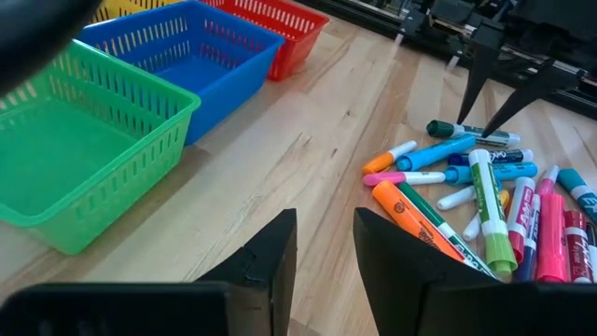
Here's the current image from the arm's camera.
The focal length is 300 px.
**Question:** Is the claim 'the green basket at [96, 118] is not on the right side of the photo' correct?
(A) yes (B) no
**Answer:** (A)

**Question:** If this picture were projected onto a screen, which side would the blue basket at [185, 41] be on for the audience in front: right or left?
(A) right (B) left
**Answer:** (B)

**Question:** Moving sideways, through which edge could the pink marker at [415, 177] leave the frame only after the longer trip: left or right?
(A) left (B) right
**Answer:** (A)

